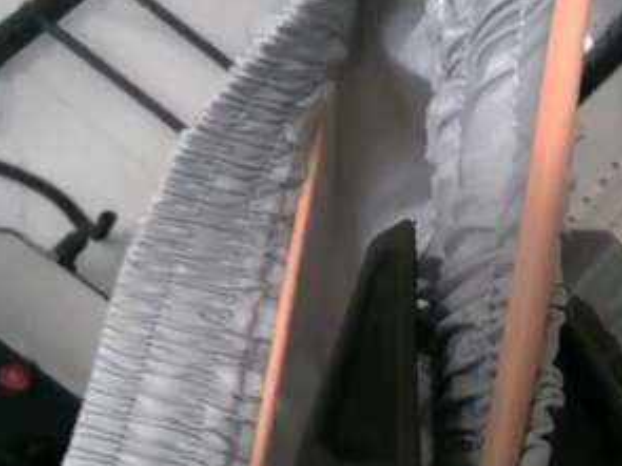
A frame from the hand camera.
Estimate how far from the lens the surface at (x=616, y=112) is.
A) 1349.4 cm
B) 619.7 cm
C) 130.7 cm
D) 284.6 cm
C
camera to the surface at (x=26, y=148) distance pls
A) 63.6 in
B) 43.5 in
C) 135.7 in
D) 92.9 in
B
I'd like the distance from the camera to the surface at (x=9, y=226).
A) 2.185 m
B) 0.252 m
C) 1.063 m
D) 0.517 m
C
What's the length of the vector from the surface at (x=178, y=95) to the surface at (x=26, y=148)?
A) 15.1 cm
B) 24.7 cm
B
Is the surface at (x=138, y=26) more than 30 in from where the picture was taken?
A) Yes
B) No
A
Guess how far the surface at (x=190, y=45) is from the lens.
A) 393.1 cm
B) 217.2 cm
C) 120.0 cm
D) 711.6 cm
C
